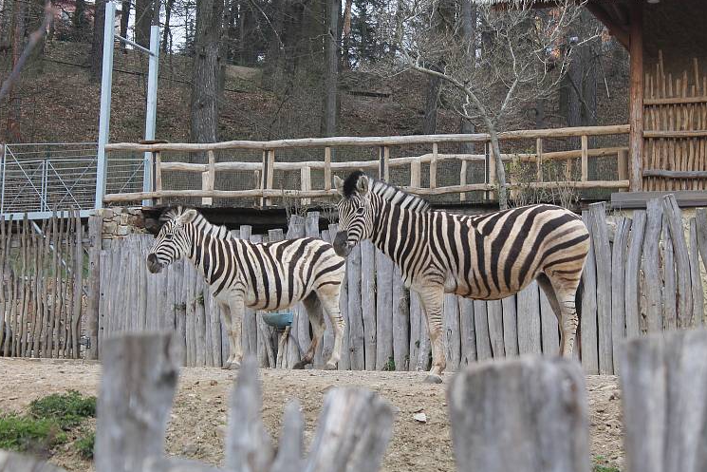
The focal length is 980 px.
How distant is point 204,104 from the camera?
80.6ft

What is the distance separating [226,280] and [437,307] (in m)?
2.52

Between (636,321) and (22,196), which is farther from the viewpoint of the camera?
(22,196)

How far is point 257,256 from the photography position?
34.3 ft

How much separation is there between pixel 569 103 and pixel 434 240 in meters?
22.8

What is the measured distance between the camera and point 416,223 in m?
9.19

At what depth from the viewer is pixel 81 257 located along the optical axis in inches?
526

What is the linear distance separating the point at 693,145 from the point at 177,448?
8682mm

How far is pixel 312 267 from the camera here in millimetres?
10548

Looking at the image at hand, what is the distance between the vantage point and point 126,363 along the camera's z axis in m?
2.16

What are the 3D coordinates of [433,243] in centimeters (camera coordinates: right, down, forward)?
(73, 7, 902)

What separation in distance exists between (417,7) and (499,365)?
1454 centimetres

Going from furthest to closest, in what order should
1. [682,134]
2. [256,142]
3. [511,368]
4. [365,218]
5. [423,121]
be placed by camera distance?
1. [423,121]
2. [256,142]
3. [682,134]
4. [365,218]
5. [511,368]

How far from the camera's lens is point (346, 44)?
40.4 metres

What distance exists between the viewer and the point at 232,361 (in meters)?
10.2

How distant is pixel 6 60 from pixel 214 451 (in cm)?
2828

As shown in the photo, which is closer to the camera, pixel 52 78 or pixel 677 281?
pixel 677 281

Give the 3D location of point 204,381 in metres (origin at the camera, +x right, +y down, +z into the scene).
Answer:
(-1.26, 1.23, 8.31)

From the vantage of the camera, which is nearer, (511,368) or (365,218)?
(511,368)

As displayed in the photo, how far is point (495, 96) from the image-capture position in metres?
28.5

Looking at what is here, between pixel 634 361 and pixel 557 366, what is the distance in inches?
5.9

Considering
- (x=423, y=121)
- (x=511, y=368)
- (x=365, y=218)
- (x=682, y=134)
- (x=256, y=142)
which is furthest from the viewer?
(x=423, y=121)

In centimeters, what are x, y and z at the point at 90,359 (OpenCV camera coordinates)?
(-356, 167, 1330)
